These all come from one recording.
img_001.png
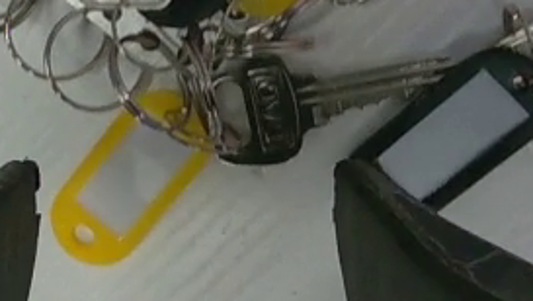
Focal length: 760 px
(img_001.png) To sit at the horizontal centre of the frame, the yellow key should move right.
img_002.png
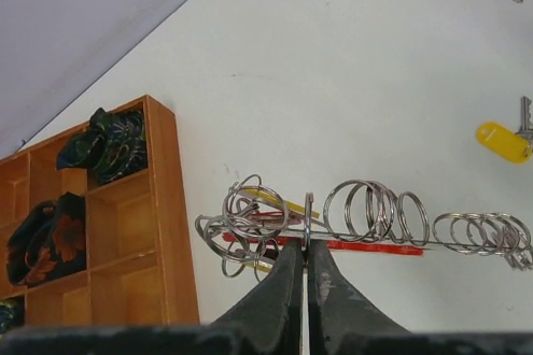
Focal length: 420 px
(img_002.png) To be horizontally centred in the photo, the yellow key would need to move left.
